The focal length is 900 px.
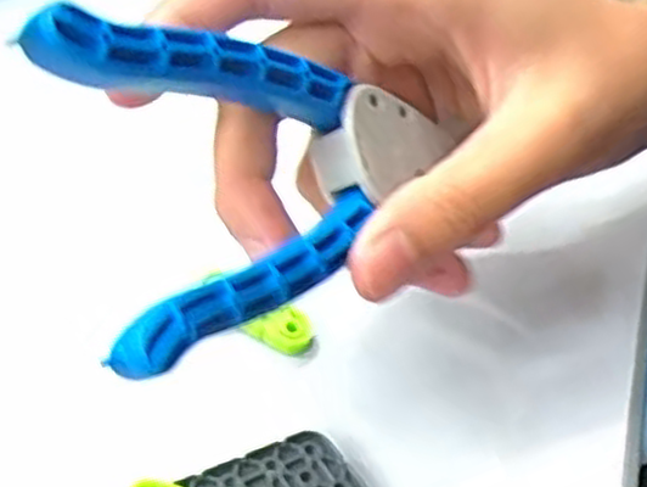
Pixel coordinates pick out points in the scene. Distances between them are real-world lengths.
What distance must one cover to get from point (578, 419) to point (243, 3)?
0.147 meters

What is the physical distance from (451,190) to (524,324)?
3.34 inches

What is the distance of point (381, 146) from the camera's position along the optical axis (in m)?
0.218

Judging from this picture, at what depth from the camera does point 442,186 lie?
0.669 ft

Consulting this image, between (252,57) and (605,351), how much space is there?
5.64 inches

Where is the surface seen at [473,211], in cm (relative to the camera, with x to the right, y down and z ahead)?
(3.4, -0.7, 20.5)

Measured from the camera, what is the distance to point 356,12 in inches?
8.41

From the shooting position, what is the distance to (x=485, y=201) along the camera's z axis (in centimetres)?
20.6

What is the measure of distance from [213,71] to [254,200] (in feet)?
0.108

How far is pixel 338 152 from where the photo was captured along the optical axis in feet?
0.702

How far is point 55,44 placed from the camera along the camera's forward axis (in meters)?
0.166

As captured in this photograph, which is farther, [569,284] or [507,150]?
[569,284]

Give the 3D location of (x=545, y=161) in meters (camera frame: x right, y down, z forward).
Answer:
(0.052, -0.019, 0.209)

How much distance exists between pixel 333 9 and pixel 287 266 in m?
0.066

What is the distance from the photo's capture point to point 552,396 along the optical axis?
25.9cm

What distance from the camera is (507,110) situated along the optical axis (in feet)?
0.703

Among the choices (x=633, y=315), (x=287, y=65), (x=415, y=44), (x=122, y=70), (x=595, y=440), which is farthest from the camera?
(x=633, y=315)

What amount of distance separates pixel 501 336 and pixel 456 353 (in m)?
0.015

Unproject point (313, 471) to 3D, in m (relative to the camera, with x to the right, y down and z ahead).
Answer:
(-0.003, 0.057, 0.223)

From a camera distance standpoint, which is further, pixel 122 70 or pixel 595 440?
pixel 595 440

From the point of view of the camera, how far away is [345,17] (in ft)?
0.709

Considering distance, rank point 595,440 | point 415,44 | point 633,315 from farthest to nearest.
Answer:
point 633,315, point 595,440, point 415,44
